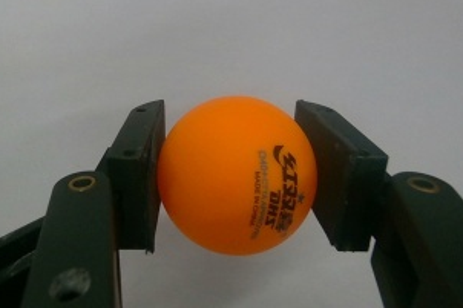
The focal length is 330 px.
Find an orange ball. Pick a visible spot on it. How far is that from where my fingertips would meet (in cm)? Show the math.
Where the fingertips would meet: at (226, 130), depth ≈ 11.2 cm
Orange ball: at (238, 161), depth ≈ 8.0 cm
Forward = object depth - fingertip depth = 8.0 - 11.2 = -3.2 cm
Right of the fingertips ≈ 0.0 cm
Down from the fingertips ≈ 0.7 cm
Distance = sqrt(forward^2 + right^2 + down^2) = sqrt((-3.2)^2 + 0.0^2 + 0.7^2) = 3.3 cm
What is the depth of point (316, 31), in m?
0.191
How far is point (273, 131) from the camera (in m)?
0.086
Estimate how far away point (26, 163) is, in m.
0.143
